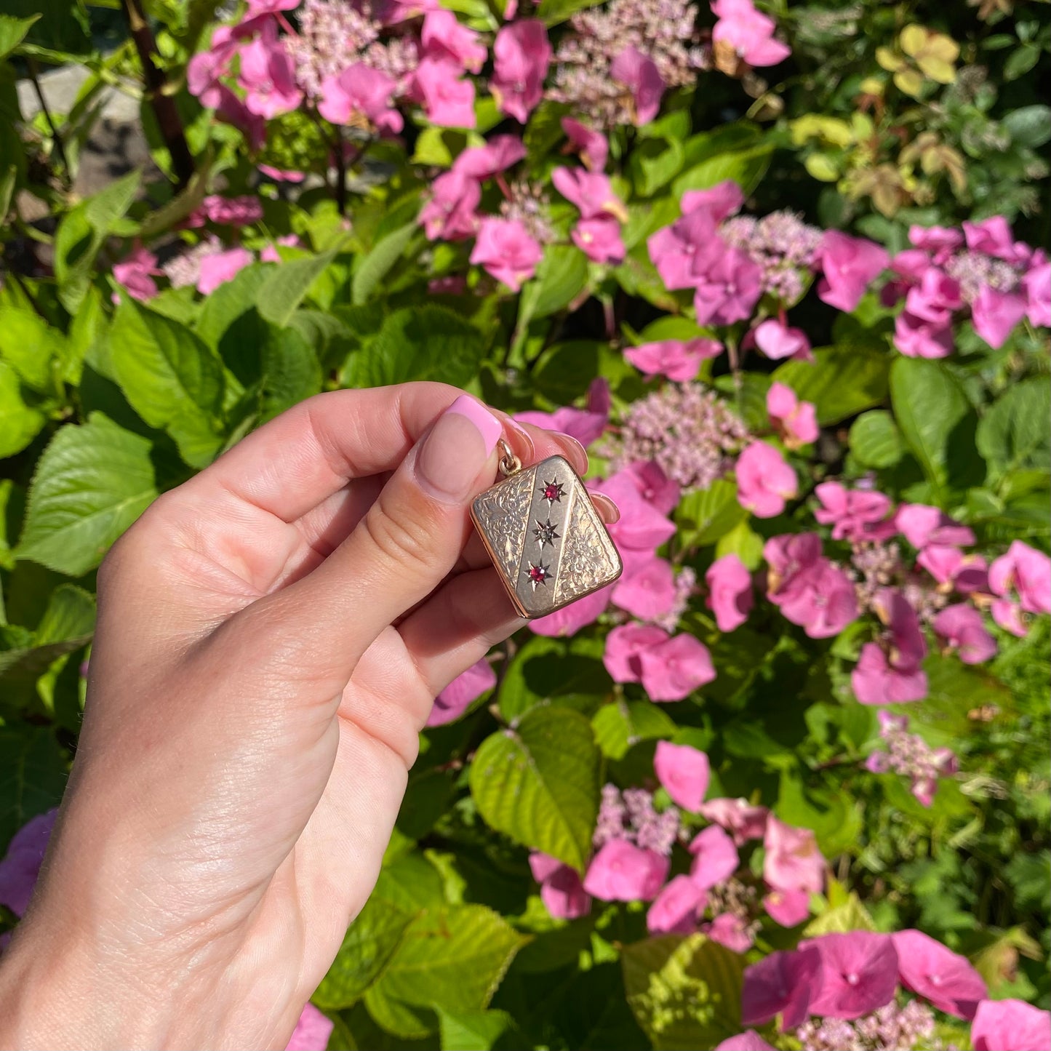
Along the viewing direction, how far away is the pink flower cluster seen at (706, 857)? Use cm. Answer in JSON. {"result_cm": 50.1}
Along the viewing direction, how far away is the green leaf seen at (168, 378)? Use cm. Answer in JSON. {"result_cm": 48.4}
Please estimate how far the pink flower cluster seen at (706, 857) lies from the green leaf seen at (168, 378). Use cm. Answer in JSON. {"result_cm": 30.4}
